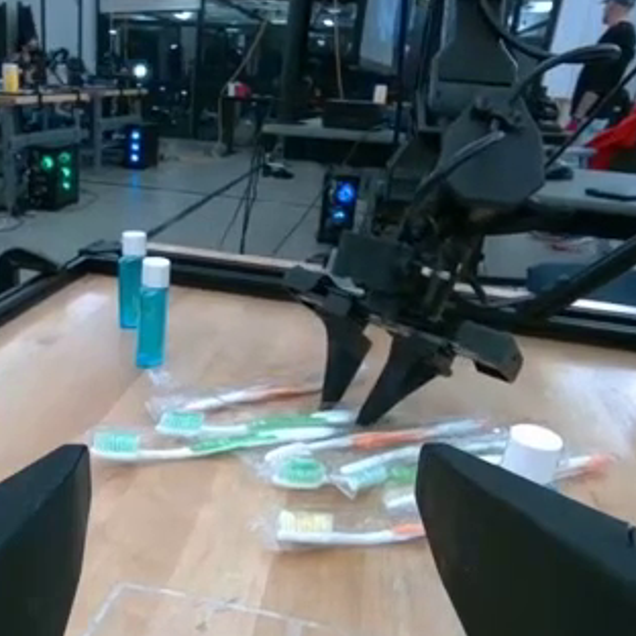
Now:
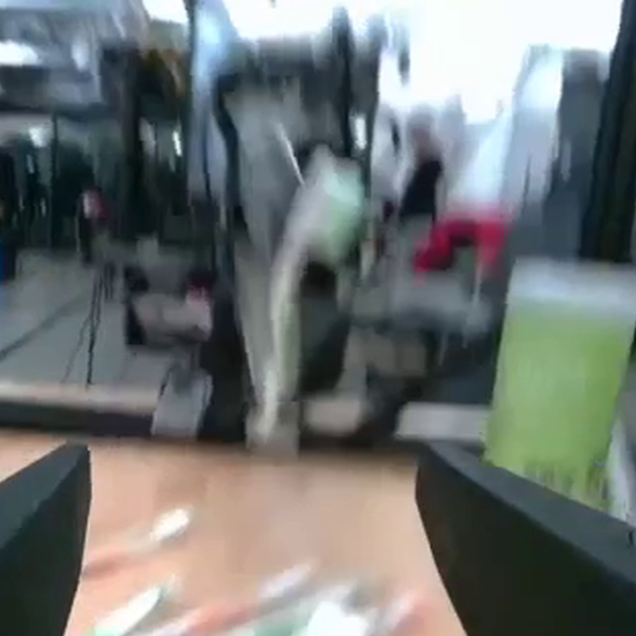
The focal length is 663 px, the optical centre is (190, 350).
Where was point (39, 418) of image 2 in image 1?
[210, 275]
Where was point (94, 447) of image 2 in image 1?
[262, 304]
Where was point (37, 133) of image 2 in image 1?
[184, 13]
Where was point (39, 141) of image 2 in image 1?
[185, 21]
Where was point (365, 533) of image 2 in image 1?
[536, 398]
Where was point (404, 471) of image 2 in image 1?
[578, 351]
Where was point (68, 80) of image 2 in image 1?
out of view
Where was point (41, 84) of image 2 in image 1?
out of view
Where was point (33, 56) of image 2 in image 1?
out of view
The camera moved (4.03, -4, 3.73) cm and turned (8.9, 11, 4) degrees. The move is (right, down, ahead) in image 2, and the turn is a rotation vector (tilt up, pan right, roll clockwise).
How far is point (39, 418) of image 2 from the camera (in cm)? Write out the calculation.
Match in image 1: (210, 275)
Lens distortion: small
With the camera's turn undone = (210, 275) rotated by (-8.9, -11, -4) degrees = (80, 382)
Shift in x = 80 - 39 = 41 px
Pixels from centre = 80 - 190 = -110 px
Depth = (focal length × move right - pixels from centre × move ahead) / shift = (663 × 4.03 - (-110) × 3.73) / 41 = (2671.89 - (-410.3)) / 41 = 3082.19 / 41 = 75.2 cm
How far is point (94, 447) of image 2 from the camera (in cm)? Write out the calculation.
Match in image 1: (262, 304)
Lens distortion: small
With the camera's turn undone = (262, 304) rotated by (-8.9, -11, -4) degrees = (134, 407)
Shift in x = 134 - 94 = 40 px
Pixels from centre = 134 - 190 = -56 px
Depth = (focal length × move right - pixels from centre × move ahead) / shift = (663 × 4.03 - (-56) × 3.73) / 40 = (2671.89 - (-208.88)) / 40 = 2880.77 / 40 = 72.0 cm
